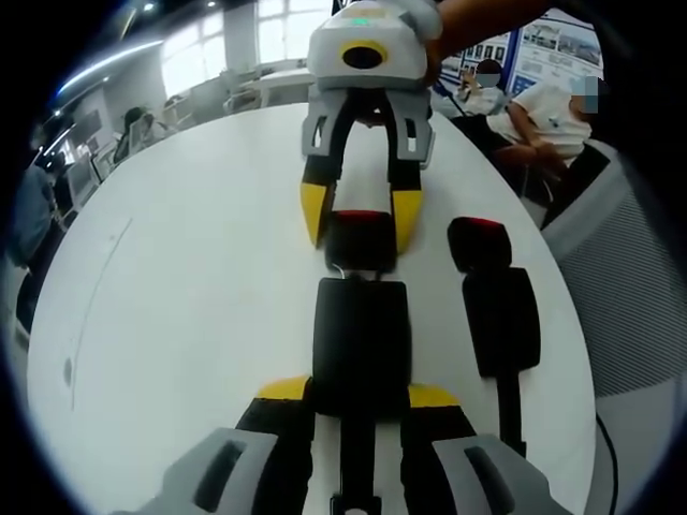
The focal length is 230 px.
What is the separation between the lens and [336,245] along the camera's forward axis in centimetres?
15.6

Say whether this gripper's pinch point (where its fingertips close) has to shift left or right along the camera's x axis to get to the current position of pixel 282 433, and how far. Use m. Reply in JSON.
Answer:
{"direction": "left", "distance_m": 0.027}

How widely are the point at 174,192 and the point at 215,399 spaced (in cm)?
29.3

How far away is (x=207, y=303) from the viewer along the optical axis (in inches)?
5.76

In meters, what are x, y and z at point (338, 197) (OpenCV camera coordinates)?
(-0.015, -0.076, 0.216)

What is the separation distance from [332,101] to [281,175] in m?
0.128

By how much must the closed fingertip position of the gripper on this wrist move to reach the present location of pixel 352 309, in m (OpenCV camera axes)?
(-0.004, -0.040, 0.002)

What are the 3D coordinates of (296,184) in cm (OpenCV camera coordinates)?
(-6.3, -10.0, 23.2)

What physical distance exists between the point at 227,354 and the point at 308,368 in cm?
5.7

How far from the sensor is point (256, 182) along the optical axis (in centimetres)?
23.5

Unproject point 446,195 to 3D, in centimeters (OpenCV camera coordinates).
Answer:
(10.4, -8.8, 22.9)

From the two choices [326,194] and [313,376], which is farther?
[326,194]

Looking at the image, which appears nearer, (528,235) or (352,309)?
(352,309)

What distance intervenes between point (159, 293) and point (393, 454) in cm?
21.9

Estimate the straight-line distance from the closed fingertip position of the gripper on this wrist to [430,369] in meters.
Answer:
0.046

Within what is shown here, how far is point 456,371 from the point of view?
125 mm

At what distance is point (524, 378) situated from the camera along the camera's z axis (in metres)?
0.118

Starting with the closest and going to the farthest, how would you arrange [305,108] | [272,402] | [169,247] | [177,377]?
[272,402] < [177,377] < [169,247] < [305,108]

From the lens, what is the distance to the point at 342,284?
125 mm

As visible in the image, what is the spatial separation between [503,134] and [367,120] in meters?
0.963

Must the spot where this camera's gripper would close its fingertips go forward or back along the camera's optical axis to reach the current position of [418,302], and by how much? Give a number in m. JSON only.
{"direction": "forward", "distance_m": 0.038}

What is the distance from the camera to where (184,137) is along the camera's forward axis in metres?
0.406

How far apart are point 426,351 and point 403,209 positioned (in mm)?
100

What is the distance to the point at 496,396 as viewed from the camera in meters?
0.113

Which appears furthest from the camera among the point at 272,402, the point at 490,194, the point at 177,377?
the point at 490,194

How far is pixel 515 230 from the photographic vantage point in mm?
205

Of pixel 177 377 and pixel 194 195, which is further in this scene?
pixel 194 195
